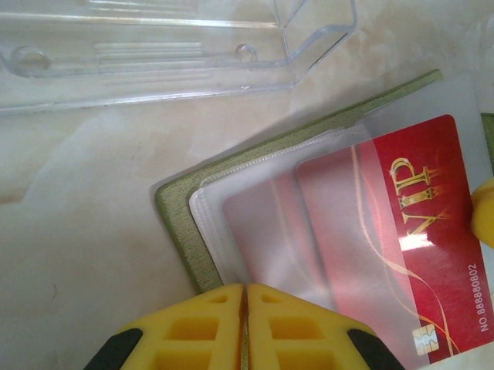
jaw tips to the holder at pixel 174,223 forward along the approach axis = 0.5 centimetres
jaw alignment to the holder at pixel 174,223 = 2.0 centimetres left / 2.4 centimetres up
